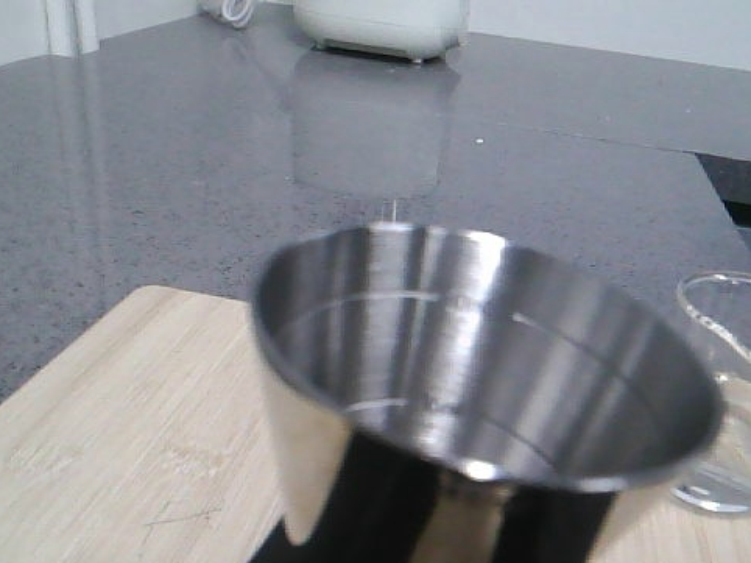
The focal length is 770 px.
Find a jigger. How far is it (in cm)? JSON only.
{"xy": [468, 393], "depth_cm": 11.3}
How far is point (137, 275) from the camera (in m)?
0.359
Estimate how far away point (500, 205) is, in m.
0.509
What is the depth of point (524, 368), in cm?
10.7
